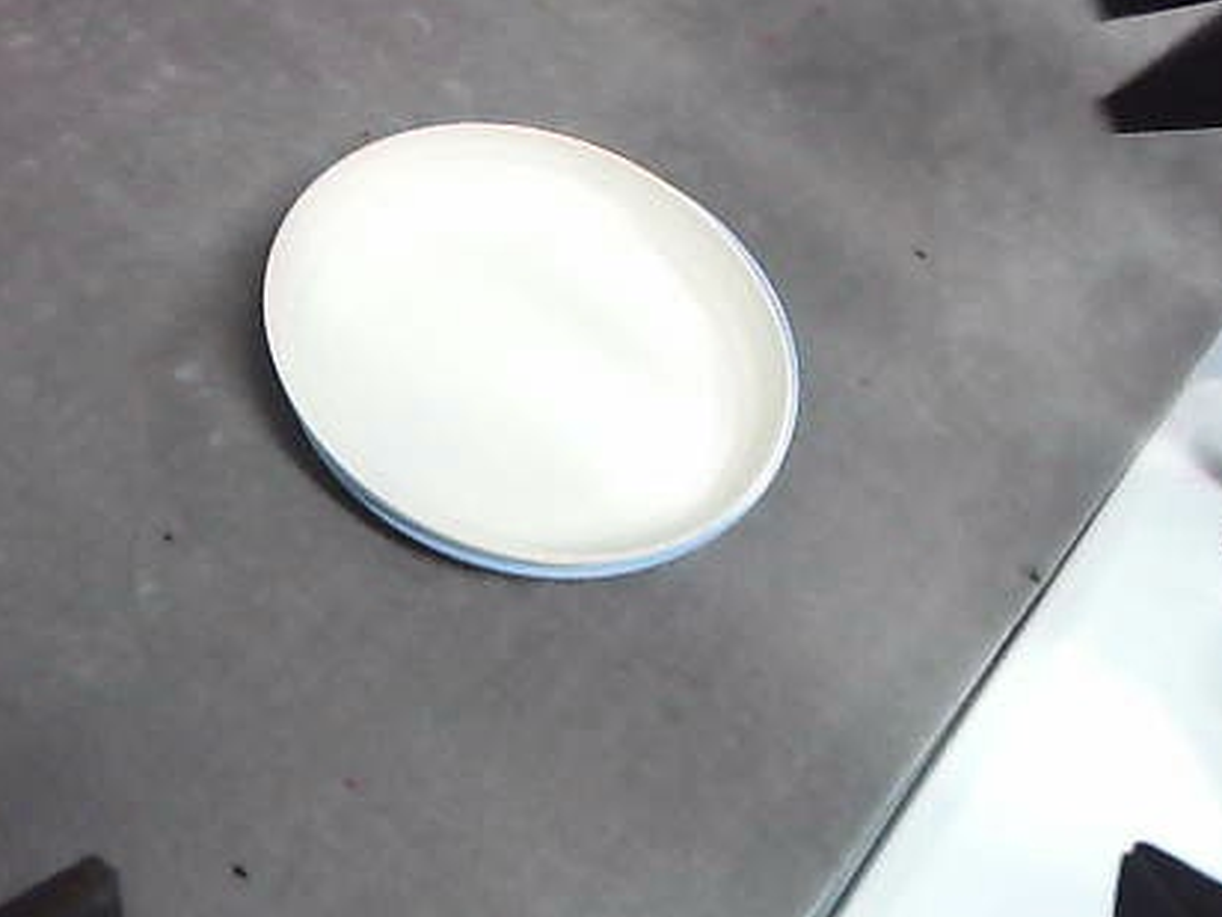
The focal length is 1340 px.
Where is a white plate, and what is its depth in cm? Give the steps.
Pixel: (529, 342)
Edges: (277, 229), (773, 478)
Size in the image = √((773 - 277)² + (478 - 229)²) = 555 px
Real size ≈ 21.1 cm
Distance from the camera = focal length × real size / size in the image = 1340 × 21.1 / 555 = 50.9 cm
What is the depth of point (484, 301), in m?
0.542
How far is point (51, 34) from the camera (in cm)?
57.0
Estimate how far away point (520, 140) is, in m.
0.565
